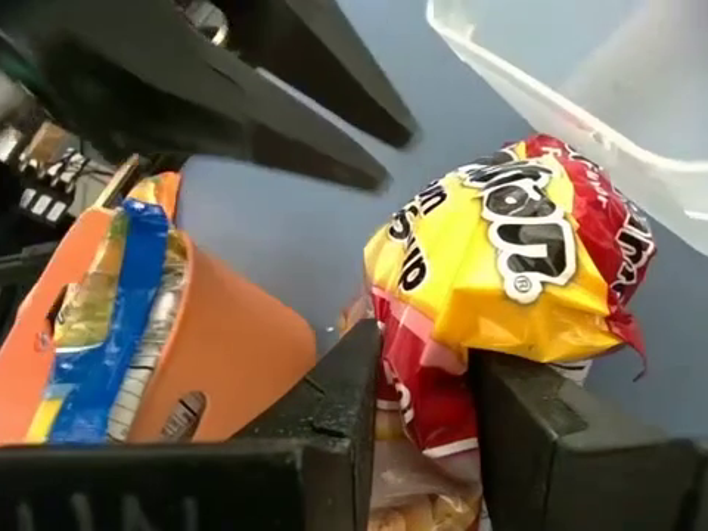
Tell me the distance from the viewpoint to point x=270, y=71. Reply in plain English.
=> That's 0.152 m.
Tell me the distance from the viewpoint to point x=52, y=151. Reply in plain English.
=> That's 1.447 m.
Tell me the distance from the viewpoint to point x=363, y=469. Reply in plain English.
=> That's 0.074 m.
